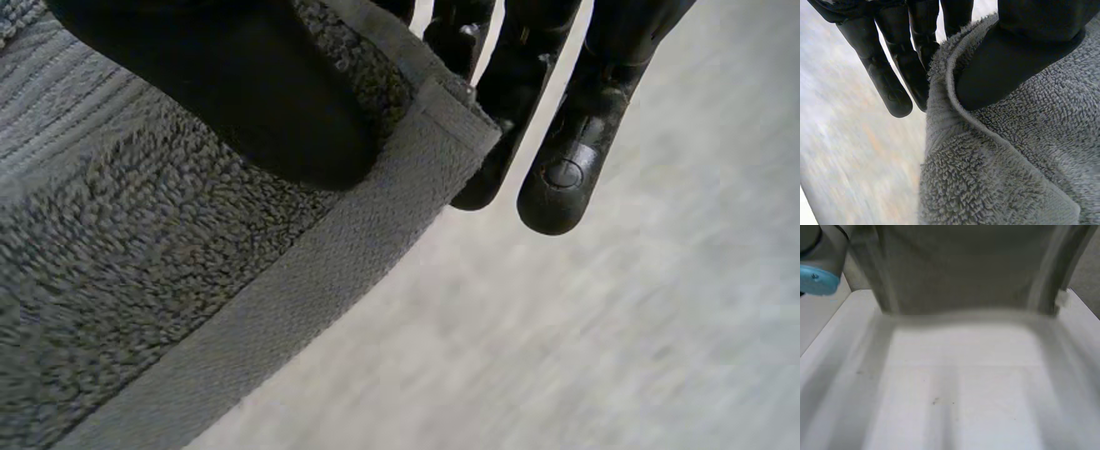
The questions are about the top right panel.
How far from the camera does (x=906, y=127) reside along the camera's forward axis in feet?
1.814

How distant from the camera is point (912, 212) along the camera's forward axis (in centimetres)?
52.3

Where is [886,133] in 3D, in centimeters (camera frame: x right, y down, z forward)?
(-19.0, 5.7, 54.6)

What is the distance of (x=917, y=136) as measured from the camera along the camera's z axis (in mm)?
551

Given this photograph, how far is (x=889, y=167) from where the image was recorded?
0.534m

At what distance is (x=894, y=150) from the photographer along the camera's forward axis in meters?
0.541

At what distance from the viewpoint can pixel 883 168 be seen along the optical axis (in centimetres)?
53.3

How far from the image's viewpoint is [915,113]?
0.562 metres

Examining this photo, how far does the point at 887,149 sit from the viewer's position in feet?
1.770

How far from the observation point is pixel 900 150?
1.778 feet
